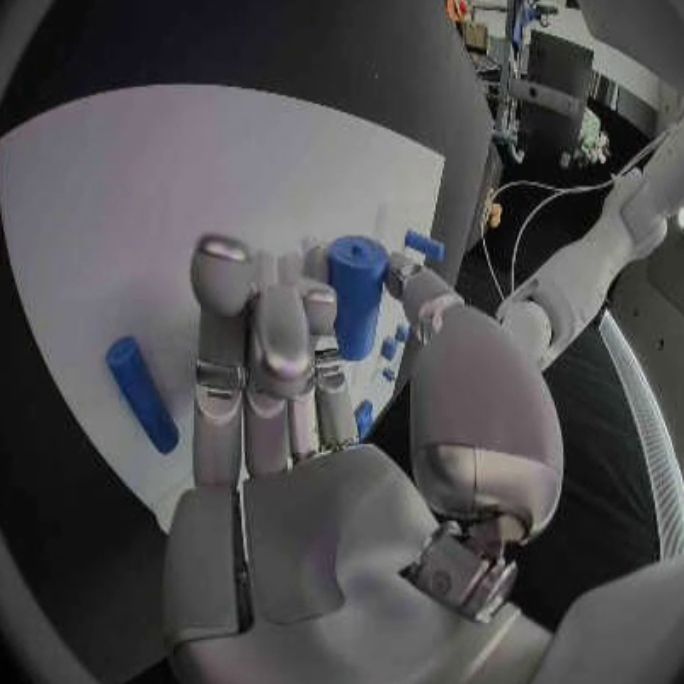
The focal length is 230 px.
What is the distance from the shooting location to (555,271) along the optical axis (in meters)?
0.259

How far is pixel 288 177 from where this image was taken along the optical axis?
0.360 ft

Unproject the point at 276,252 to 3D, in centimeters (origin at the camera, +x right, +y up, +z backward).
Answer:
(-3.8, 4.1, -12.5)

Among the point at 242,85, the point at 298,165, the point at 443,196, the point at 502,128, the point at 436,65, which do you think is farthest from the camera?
the point at 502,128

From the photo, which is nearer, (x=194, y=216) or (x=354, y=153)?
(x=194, y=216)

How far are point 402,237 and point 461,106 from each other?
224mm

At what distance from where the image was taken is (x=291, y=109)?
9.2cm

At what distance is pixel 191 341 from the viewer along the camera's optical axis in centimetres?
10.4

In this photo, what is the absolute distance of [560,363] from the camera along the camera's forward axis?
1193mm

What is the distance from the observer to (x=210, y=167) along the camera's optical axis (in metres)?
0.078

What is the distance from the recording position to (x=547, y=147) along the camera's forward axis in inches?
23.97

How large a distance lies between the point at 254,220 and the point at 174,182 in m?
0.044

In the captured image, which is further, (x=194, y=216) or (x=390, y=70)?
(x=390, y=70)

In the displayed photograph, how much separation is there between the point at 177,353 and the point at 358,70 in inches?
6.92

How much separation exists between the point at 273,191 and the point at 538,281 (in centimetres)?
40.7

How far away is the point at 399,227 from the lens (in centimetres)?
21.9

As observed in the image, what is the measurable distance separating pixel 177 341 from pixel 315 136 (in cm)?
11.6

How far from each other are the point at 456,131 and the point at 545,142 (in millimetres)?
937

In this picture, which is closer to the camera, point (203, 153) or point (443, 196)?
point (203, 153)

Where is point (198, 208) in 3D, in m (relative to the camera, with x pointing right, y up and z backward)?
(-0.065, 0.045, -0.082)

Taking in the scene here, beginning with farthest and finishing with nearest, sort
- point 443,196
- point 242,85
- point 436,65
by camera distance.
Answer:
point 443,196 > point 436,65 > point 242,85

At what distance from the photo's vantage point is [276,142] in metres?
0.095

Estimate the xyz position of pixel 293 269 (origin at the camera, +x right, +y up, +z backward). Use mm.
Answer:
(-31, 36, -140)
